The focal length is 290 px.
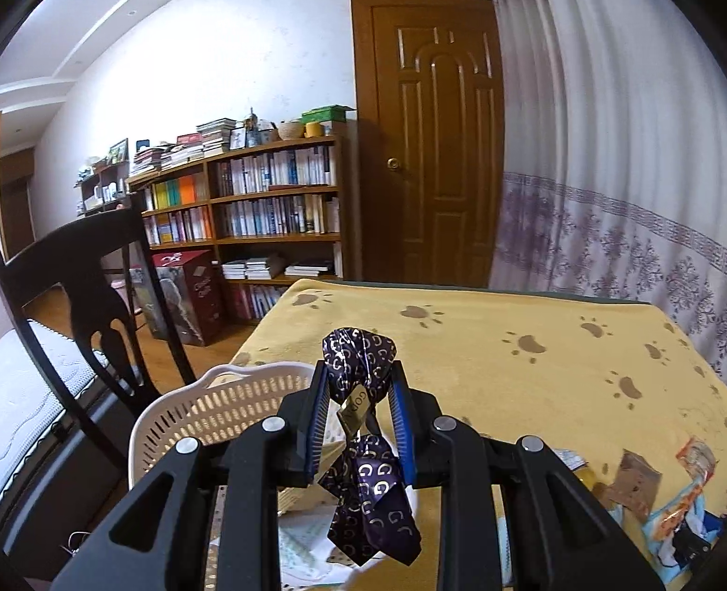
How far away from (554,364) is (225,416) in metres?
0.374

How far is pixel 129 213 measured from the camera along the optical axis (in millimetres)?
471

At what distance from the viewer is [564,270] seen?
3.041 feet

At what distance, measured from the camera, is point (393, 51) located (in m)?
1.177

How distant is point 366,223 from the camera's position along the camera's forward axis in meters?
1.653

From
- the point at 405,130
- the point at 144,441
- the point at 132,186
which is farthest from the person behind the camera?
the point at 132,186

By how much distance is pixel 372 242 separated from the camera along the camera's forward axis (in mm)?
1703

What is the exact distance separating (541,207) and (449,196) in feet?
1.854

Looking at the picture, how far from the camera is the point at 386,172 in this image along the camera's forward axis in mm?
1507

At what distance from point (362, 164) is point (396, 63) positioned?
652 mm

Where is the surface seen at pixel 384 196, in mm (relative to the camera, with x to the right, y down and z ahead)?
(120, -558, 1572)

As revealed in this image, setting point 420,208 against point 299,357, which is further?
point 420,208

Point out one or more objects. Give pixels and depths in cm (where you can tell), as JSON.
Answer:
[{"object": "white slotted basket", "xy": [210, 413], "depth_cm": 19.1}, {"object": "dark wooden chair", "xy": [93, 295]}, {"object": "dark purple candy wrapper", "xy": [358, 364], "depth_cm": 10.7}, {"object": "bookshelf", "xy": [266, 206], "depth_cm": 151.6}, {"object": "patterned curtain", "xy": [618, 178]}, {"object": "brown door", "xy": [430, 141], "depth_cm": 139.4}]

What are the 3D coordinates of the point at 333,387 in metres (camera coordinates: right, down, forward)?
(-0.011, 0.034, 0.104)

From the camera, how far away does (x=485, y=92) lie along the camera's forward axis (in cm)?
121.0

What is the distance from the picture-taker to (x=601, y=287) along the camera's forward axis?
0.730 meters

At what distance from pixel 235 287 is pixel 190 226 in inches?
21.22

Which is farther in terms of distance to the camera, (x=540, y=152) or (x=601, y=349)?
(x=540, y=152)
